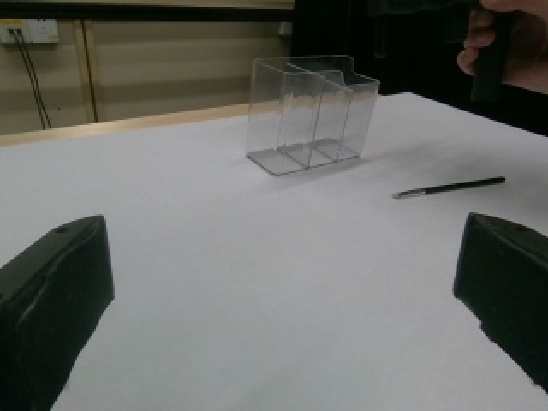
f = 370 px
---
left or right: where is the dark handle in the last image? Right
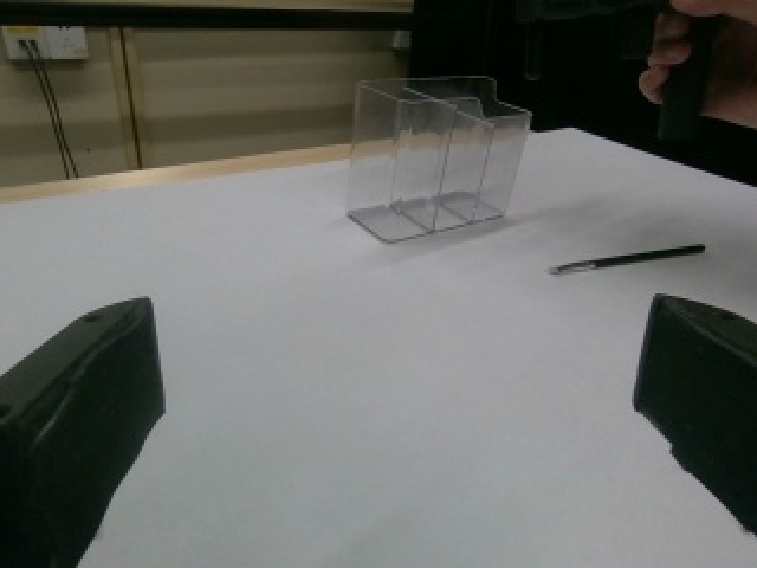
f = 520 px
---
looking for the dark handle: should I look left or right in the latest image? Right
